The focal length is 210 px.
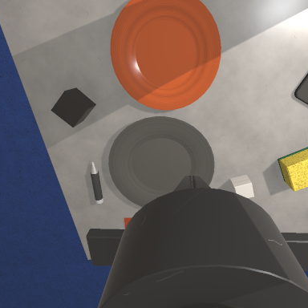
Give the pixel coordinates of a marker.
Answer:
(96,184)

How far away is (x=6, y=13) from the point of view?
0.352 meters

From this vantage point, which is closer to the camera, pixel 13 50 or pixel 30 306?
pixel 13 50

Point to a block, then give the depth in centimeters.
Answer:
[242, 186], 39.9 centimeters

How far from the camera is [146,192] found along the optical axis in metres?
0.457

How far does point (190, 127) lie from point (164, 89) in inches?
3.20

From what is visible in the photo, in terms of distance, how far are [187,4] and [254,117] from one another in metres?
0.219

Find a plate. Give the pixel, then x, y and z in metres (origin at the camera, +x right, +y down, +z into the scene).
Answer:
[158,158], at (0.010, 0.009, 0.425)

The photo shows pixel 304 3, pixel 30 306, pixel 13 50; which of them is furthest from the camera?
pixel 30 306

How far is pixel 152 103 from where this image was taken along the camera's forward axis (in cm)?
37.0

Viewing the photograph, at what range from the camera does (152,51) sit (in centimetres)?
34.7

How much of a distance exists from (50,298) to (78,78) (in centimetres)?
230.5

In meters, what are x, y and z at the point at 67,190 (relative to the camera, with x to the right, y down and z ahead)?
(-0.189, 0.081, 0.483)

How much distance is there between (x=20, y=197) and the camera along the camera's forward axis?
1532mm

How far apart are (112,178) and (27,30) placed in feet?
0.947

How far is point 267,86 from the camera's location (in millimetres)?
352

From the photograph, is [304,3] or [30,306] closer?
[304,3]

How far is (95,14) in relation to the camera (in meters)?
0.338

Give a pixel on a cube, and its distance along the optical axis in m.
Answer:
[73, 107], 0.358 m

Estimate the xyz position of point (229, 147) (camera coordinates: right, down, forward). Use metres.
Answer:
(0.152, -0.014, 0.405)

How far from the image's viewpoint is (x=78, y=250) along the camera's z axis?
1.706 metres
